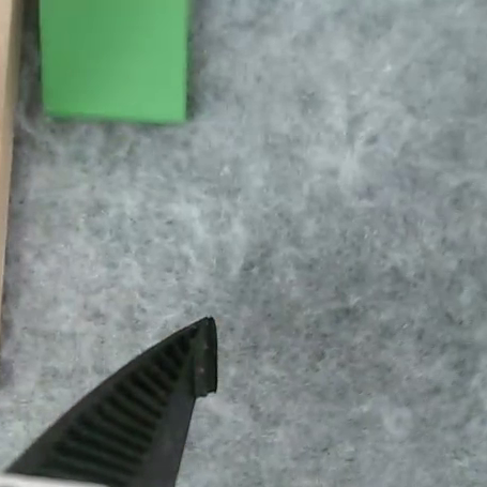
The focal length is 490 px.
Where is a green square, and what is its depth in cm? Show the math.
Location: (112, 59)
Endpoints: (41, 62), (186, 62)
Apparent size = 186 - 41 = 145 px
Physical size ≈ 3.9 cm
Distance = focal length * physical size / apparent size = 490 * 3.9 / 145 = 13.2 cm
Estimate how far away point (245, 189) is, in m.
0.143
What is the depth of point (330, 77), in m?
0.142
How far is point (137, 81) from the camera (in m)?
0.133
